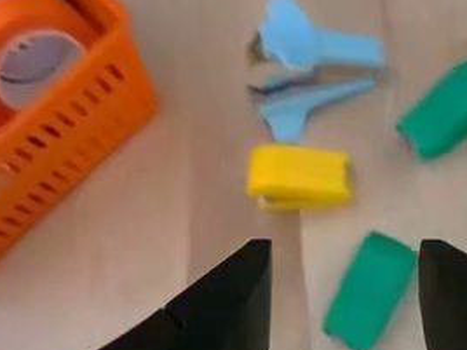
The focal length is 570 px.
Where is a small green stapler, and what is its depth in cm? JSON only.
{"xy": [370, 291], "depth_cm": 18.2}
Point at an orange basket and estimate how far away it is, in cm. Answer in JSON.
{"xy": [60, 152], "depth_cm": 23.8}
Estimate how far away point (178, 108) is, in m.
0.265
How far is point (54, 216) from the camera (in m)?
0.258
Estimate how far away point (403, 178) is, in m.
0.215
